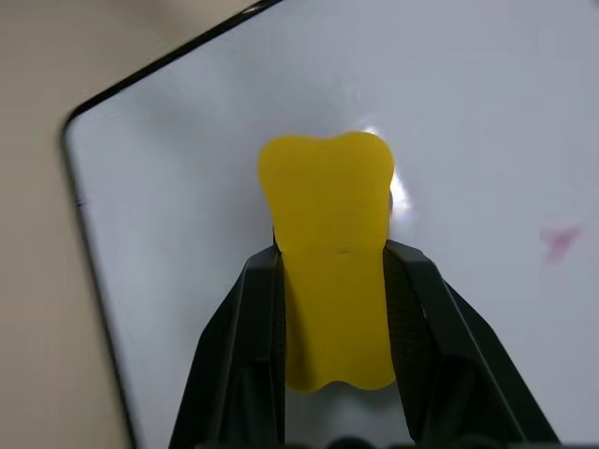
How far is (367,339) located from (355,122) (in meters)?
0.077

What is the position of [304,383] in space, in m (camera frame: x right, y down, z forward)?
(0.002, 0.039, 0.091)

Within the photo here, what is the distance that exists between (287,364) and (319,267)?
2.5 cm

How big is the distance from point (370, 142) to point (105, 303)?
112 millimetres

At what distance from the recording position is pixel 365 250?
0.092 meters

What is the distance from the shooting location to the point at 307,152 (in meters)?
0.094

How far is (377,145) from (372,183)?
0.033 ft

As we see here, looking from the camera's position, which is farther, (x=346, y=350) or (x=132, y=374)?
(x=132, y=374)

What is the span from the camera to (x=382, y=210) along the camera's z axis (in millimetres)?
94

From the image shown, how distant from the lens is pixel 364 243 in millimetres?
93

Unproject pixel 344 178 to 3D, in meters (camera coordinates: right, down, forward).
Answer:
(0.013, -0.012, 0.093)

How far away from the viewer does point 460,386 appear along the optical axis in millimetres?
63

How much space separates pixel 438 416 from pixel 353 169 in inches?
2.24

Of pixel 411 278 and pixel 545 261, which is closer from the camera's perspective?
pixel 411 278

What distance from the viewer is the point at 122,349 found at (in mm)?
132

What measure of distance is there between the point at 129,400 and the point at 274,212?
0.091 metres

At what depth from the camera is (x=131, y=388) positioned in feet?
0.425

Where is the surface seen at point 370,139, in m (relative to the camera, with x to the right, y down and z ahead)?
(0.019, -0.022, 0.095)

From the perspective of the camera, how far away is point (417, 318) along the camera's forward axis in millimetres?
69

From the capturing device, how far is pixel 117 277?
0.137 metres
